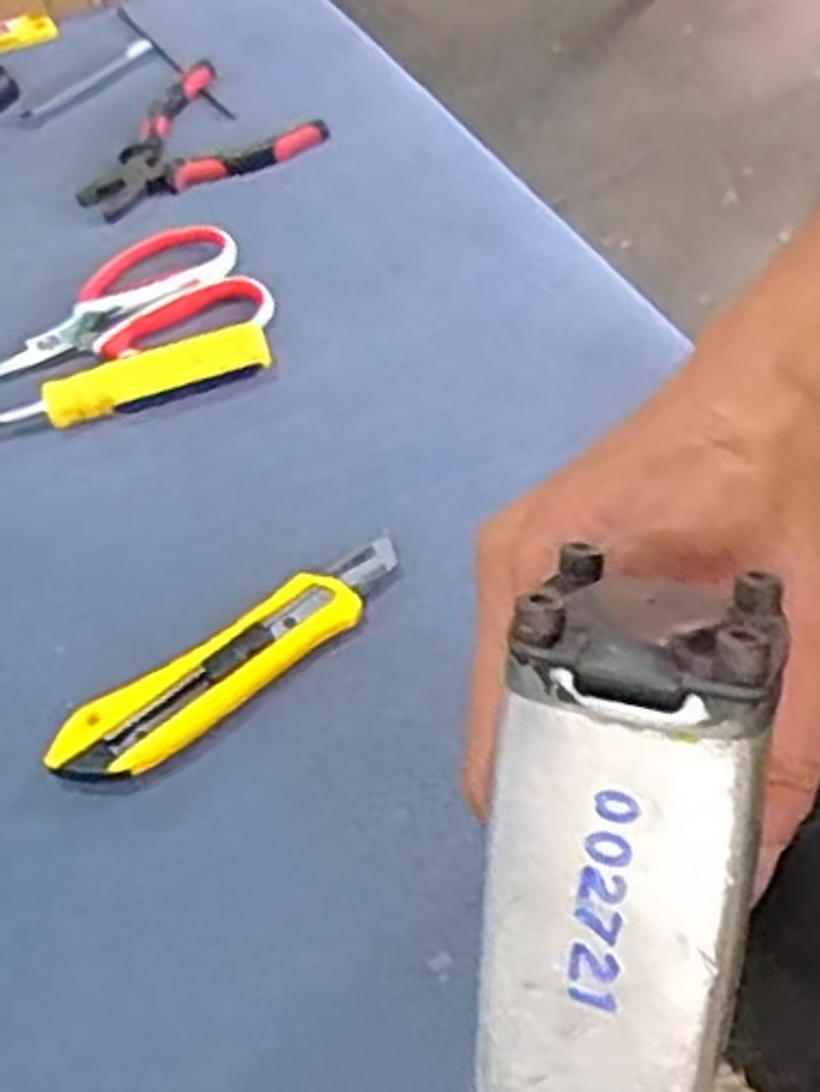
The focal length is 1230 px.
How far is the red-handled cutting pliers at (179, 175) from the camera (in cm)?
77.2
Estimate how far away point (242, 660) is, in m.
0.52
